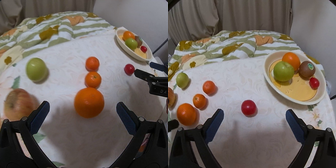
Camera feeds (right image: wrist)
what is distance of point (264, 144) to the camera About 12.1cm from the camera.
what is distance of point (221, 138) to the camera About 12.8cm from the camera.
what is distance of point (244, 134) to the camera About 13.5cm from the camera.
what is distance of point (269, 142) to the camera About 12.2cm from the camera.
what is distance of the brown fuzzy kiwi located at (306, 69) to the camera About 18.1cm from the camera.
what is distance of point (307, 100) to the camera About 16.0cm from the camera.
